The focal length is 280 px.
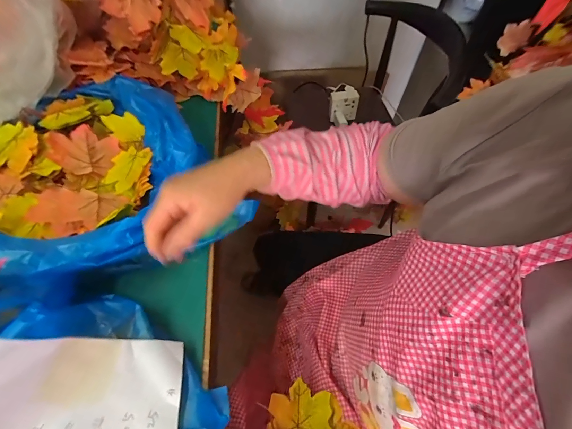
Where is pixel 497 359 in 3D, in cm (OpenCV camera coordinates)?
(13.7, 9.3, 17.8)

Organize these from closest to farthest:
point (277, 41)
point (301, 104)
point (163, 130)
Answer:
point (163, 130) → point (301, 104) → point (277, 41)

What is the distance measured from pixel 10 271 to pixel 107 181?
0.588ft

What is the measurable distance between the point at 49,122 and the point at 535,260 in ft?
2.02

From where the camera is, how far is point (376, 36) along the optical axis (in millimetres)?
963

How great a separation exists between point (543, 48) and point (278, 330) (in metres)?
0.89

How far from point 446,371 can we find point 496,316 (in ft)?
0.21

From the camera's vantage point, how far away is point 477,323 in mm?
193

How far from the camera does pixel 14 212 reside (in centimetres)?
37.5

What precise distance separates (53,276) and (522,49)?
1055mm

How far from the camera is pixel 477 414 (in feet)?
0.63

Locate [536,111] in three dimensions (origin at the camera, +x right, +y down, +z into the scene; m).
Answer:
(0.161, -0.066, 0.176)

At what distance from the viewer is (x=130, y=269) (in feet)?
1.28

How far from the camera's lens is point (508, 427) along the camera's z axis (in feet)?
0.56

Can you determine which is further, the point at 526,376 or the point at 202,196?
the point at 202,196

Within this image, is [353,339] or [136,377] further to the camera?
[353,339]

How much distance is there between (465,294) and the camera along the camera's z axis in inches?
7.85

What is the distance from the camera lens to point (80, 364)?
0.27 meters

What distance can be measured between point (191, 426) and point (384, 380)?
0.682 feet

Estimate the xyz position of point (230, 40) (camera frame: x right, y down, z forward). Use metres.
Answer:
(-0.103, -0.321, 0.508)

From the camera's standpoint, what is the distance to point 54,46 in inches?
17.71

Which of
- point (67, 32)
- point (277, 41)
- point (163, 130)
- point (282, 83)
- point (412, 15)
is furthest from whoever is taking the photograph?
point (277, 41)
